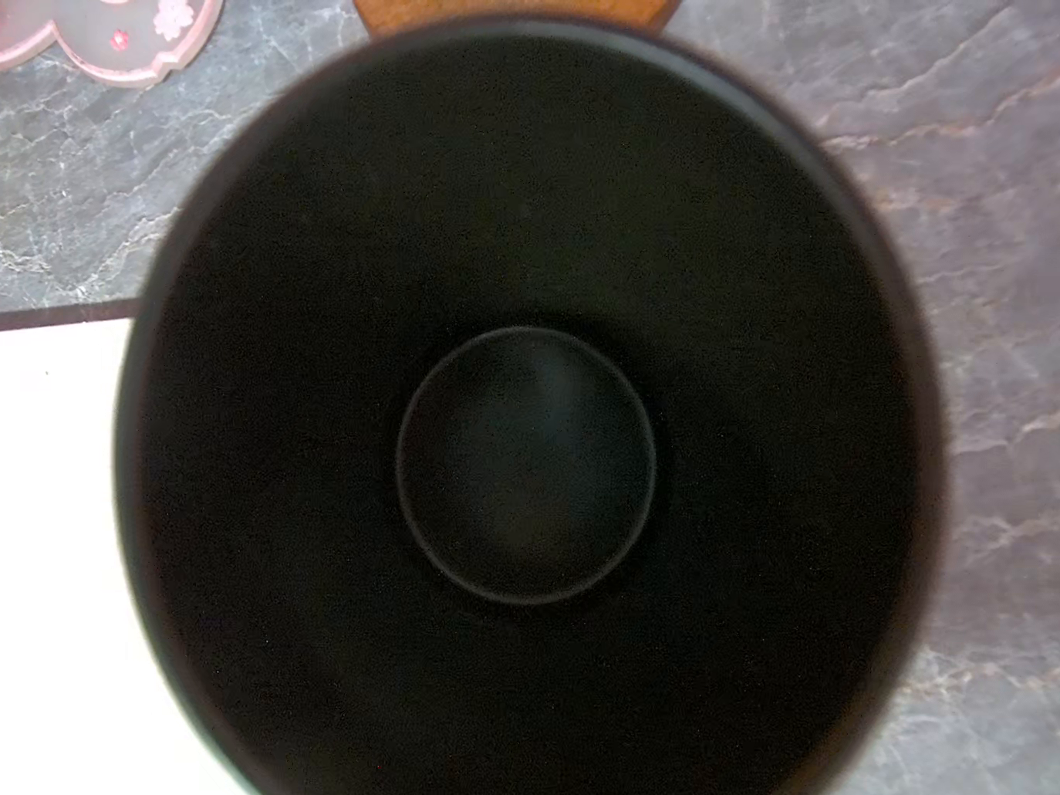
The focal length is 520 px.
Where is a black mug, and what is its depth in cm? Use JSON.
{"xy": [528, 438], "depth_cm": 13.8}
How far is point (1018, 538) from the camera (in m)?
0.132
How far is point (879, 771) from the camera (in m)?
0.135
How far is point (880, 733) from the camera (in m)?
0.135
